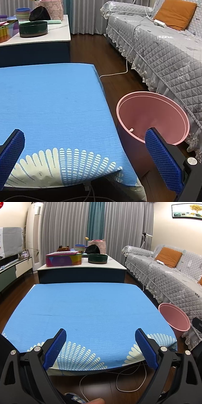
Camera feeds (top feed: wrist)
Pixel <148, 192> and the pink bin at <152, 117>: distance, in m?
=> 0.294
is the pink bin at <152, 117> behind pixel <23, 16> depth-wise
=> no
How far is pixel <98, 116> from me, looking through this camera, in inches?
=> 14.5
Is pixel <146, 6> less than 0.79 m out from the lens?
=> no
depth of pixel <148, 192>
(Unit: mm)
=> 473
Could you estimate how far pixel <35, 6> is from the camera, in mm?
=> 861
